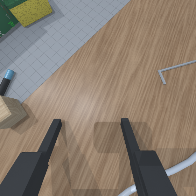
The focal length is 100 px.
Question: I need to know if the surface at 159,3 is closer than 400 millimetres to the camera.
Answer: Yes.

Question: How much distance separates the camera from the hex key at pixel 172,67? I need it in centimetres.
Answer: Somewhere near 15.4 centimetres.

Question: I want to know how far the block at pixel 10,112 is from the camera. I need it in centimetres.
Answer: I'd estimate 12.1 centimetres.

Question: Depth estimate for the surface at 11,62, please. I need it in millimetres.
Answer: About 165 millimetres.

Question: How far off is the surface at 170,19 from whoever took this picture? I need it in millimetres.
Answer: 175 millimetres from the camera.

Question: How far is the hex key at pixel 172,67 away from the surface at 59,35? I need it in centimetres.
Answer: Roughly 18.9 centimetres in a straight line.

